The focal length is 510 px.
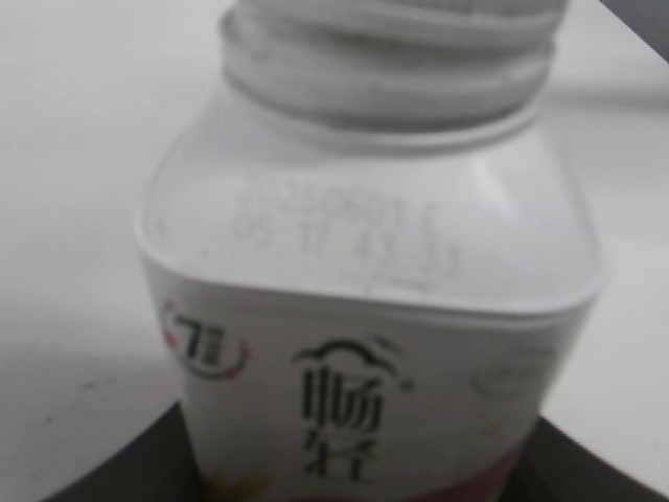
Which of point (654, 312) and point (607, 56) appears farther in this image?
point (607, 56)

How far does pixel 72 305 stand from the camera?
0.540ft

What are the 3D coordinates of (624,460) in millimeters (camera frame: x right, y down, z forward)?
(73, 57, 130)

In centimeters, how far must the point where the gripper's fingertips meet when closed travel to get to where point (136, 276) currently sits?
9.3

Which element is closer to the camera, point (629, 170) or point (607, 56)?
point (629, 170)

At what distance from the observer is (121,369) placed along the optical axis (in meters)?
0.146

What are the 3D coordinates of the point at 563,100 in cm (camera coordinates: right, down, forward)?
(14.2, -8.2, 32.0)

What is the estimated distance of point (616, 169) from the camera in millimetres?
256

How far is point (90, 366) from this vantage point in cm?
14.7

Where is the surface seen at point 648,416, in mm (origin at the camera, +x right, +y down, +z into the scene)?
(86, 50, 141)

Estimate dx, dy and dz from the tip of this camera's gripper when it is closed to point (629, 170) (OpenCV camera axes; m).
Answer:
(0.143, -0.066, 0.135)

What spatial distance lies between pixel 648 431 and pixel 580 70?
0.289 m

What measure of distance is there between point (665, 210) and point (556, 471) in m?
0.199

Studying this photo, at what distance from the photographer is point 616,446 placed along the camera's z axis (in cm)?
13.3

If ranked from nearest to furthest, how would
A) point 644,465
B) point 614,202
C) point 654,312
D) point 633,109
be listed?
point 644,465 < point 654,312 < point 614,202 < point 633,109

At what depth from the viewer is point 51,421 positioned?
0.436ft

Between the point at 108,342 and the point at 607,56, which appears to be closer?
the point at 108,342

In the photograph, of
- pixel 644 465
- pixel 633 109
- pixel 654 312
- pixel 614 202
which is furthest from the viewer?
pixel 633 109

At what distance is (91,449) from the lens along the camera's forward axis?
0.127m

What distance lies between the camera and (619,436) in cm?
13.5

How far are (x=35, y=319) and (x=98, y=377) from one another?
3.4 cm

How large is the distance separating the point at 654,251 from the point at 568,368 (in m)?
0.085

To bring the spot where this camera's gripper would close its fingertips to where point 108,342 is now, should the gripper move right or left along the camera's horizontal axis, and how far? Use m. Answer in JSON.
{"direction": "left", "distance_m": 0.070}

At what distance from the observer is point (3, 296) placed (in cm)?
16.6

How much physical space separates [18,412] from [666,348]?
187 mm

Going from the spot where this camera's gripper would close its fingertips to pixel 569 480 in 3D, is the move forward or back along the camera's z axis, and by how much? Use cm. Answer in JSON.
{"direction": "back", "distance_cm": 5.0}
